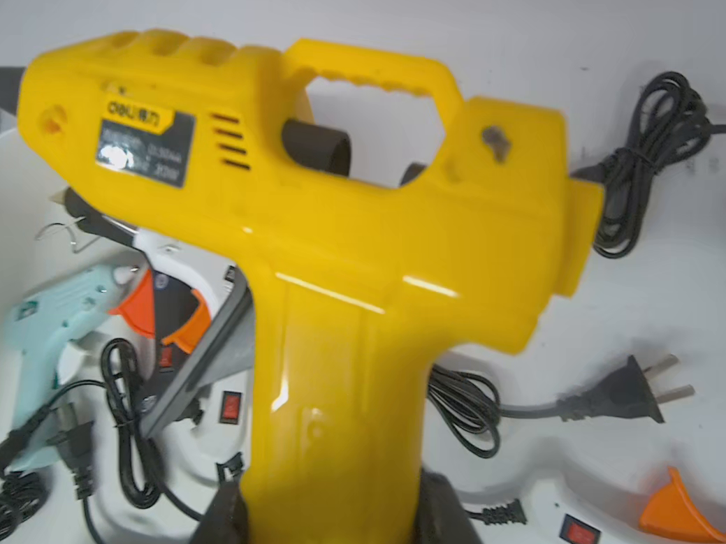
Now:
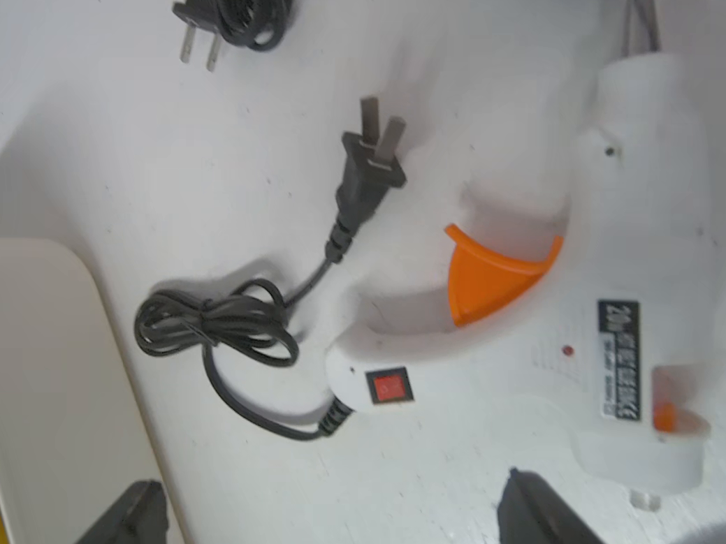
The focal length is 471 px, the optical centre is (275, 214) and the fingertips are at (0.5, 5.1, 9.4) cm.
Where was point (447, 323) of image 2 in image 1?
[632, 521]
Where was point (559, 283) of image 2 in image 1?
out of view
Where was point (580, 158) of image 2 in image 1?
out of view
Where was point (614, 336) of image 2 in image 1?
out of view
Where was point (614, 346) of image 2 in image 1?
out of view
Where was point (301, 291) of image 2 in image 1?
[517, 412]
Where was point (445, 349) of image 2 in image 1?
[638, 541]
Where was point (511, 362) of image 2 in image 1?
out of view
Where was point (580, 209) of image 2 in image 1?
out of view
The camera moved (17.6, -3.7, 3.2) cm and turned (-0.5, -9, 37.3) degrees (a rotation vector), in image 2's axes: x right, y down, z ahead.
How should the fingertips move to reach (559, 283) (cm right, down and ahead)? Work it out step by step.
Same point in image 1: out of view, so can't triangulate
Depth by eye ~ 13.1 cm
Right of the camera = (x - centre x) * depth / focal length = (559 - 275) * 13.1 / 471 = 7.9 cm
Down from the camera = (y - centre y) * depth / focal length = (283 - 214) * 13.1 / 471 = 1.9 cm
Offset = (right, down, depth) - fingertips = (7.9, 1.9, 13.1) - (0.5, 5.1, 9.4) = (7.4, -3.2, 3.7) cm
Would closing now pinch that exact spot? no
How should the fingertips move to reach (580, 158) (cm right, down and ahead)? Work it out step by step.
Same point in image 1: out of view, so can't triangulate
Depth by eye ~ 12.6 cm
Right of the camera = (x - centre x) * depth / focal length = (580 - 275) * 12.6 / 471 = 8.2 cm
Down from the camera = (y - centre y) * depth / focal length = (158 - 214) * 12.6 / 471 = -1.5 cm
Offset = (right, down, depth) - fingertips = (8.2, -1.5, 12.6) - (0.5, 5.1, 9.4) = (7.7, -6.6, 3.2) cm
Would closing now pinch that exact spot? no
